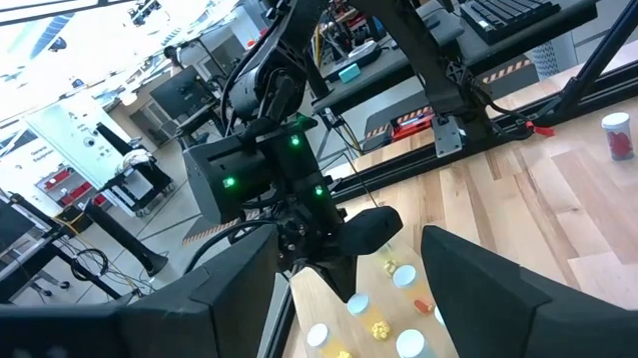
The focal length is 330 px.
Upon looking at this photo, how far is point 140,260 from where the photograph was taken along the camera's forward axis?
10.827ft

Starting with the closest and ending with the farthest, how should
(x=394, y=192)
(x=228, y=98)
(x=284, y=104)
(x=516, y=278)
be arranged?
1. (x=516, y=278)
2. (x=284, y=104)
3. (x=228, y=98)
4. (x=394, y=192)

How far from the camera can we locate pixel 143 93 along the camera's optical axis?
17.195ft

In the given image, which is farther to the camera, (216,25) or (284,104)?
(216,25)

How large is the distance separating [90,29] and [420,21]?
18.244 ft

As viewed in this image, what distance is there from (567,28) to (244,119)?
2.644 ft

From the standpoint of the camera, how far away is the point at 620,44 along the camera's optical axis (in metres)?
0.468

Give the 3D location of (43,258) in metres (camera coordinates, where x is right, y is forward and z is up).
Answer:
(-2.166, 2.534, -0.626)

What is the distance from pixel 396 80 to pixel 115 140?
546.7 centimetres

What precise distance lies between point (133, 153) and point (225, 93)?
5.704m

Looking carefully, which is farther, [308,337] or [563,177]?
[563,177]

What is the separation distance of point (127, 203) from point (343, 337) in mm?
5753

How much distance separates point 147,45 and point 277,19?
554.4 centimetres

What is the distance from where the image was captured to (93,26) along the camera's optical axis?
4.532 meters

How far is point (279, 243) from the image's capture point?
304 mm

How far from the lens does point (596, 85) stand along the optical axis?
0.541 m

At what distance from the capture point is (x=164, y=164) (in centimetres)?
550.2

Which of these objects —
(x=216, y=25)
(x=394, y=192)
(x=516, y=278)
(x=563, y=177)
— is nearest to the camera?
(x=516, y=278)

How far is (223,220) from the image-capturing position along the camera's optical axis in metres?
0.296

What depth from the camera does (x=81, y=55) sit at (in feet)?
15.093

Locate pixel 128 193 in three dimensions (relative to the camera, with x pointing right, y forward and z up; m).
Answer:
(-3.082, 5.240, -0.235)

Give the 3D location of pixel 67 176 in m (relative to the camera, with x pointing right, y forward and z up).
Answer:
(-3.644, 4.680, 0.036)

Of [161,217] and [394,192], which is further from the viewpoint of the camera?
[161,217]
